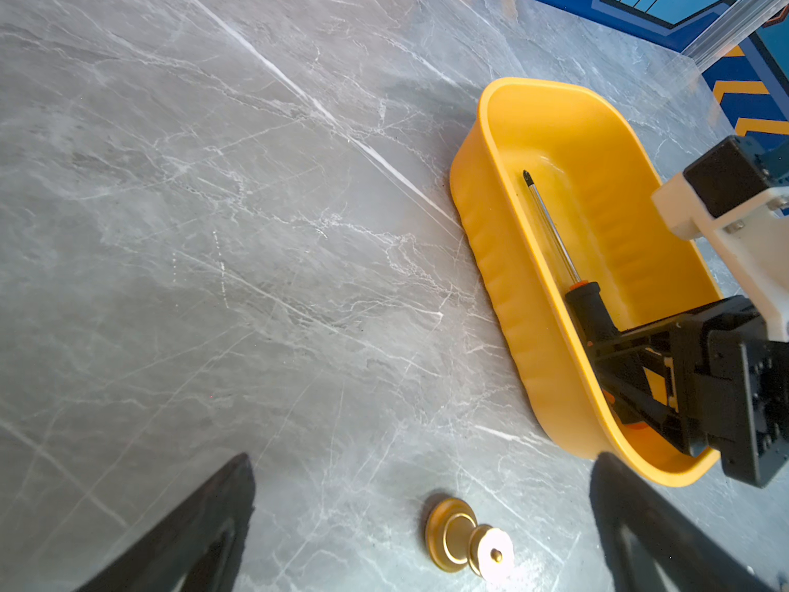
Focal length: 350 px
Before grasping the screwdriver, should you move the gripper right?
[A] Yes [B] No
A
Before grasping the bin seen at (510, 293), should you move the gripper right?
[A] Yes [B] No
A
Tell me the distance from the viewpoint to the screwdriver.
[A] 16.3 inches [B] 11.6 inches
B
if the hand moves 10 inches straight ahead, does it still fall short of the bin
[A] No [B] Yes
A
